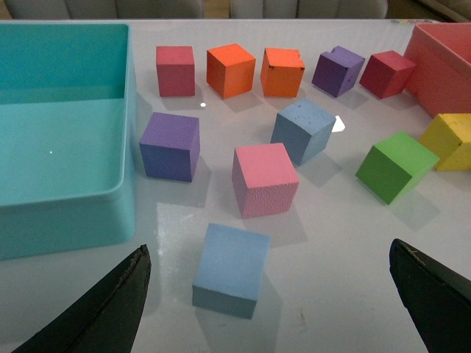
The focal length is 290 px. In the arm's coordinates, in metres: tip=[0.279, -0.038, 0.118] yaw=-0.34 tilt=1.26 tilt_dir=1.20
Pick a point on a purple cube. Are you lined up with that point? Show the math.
Purple cube: pixel (169, 143)
Going straight down, the gripper lands: below the image
Error right in the image ≈ -0.069 m
Error up in the image ≈ 0.201 m
Image right, in the arm's axes = (cos(yaw), sin(yaw)) = (cos(-0.34), sin(-0.34)) = (0.943, -0.333)
Image up, in the arm's axes = (-sin(yaw), cos(yaw)) = (0.333, 0.943)
Move = error right × image right + error up × image up = -0.069 × (0.943, -0.333) + 0.201 × (0.333, 0.943) = (0.002, 0.213) m
Target = tip + move = (0.279, -0.038) + (0.002, 0.213) = (0.281, 0.175) m
Distance to move = √(0.002² + 0.213²) = 0.213 m
Lined up (within 0.02 m)? 0.213 ≥ 0.02, so no
